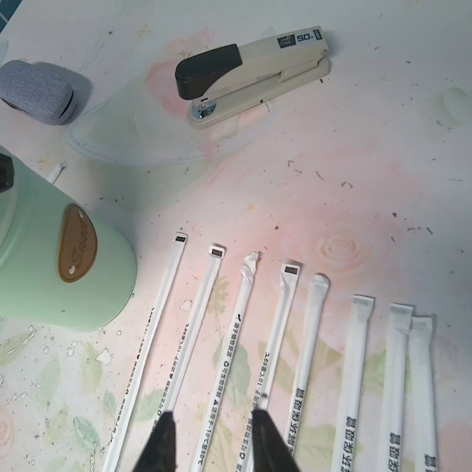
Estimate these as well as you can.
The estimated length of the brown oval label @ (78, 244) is 5 centimetres.
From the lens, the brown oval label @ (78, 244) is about 24 centimetres away.
